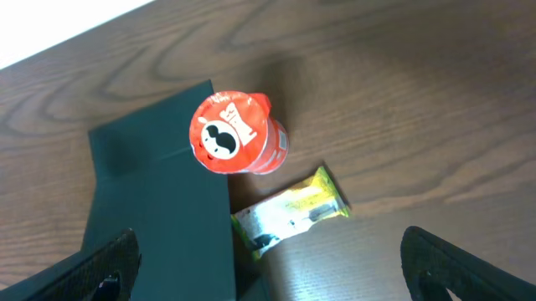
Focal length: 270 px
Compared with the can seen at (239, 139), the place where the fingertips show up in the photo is lower.
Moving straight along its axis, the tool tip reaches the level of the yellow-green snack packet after 158mm.
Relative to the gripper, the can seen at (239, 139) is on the left.
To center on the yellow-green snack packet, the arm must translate right.
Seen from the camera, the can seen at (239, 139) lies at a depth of 227mm.
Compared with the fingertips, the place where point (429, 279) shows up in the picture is lower.
